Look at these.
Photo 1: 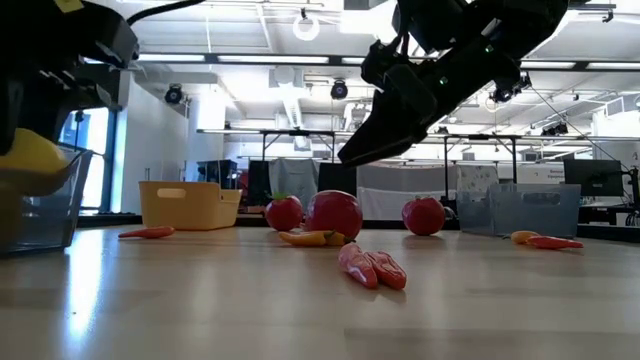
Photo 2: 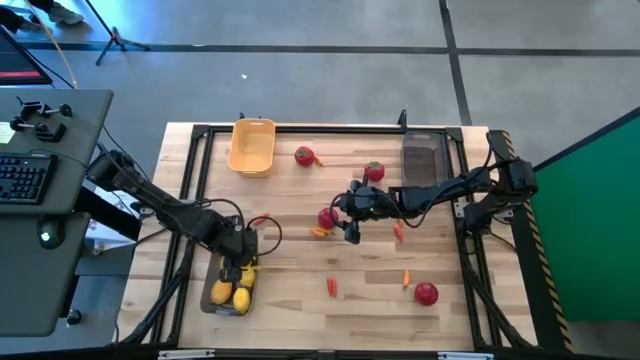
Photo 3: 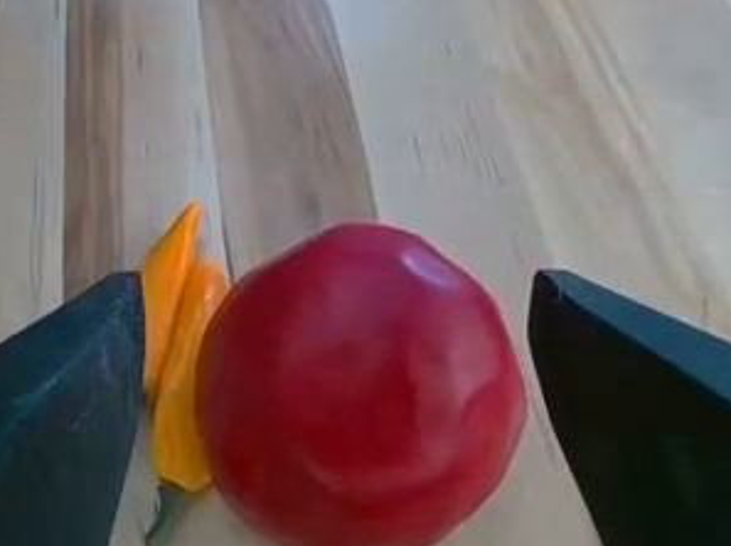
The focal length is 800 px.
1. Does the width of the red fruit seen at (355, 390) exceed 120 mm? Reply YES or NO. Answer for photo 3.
NO
